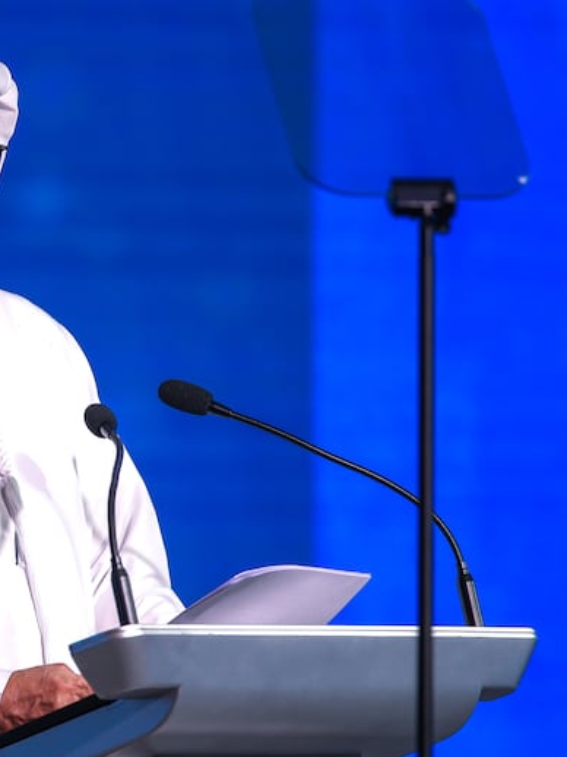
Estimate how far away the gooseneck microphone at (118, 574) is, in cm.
632.3
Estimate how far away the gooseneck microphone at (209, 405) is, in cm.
643.6
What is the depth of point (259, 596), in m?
6.218
